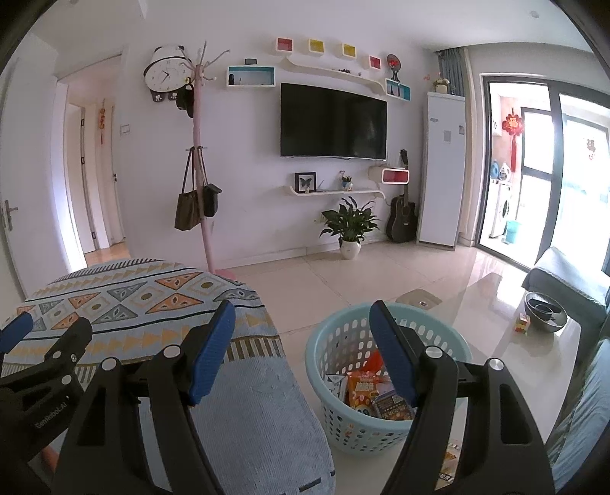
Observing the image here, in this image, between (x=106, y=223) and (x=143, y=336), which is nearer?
(x=143, y=336)

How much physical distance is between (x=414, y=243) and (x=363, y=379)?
2.408 meters

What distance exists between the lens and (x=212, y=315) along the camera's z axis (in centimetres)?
26.3

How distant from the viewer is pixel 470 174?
2059 mm

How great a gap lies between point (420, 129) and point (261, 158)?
1854 mm

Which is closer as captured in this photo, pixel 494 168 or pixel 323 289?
pixel 323 289

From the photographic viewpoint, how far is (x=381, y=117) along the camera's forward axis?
1.918 m

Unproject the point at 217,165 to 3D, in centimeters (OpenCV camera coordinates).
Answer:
(-65.2, -62.2, 159.6)

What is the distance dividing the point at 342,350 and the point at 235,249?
1.602m

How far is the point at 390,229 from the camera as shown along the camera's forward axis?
7.858 ft

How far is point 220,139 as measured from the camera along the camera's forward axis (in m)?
1.533

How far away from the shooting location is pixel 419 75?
1.948 metres

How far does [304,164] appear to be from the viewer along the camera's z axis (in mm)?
1862

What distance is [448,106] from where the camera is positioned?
175.7 centimetres

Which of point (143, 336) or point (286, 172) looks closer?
point (143, 336)

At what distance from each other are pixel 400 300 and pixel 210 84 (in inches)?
74.53

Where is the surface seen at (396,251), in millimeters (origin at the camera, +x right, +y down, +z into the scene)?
(923, 33, 2228)
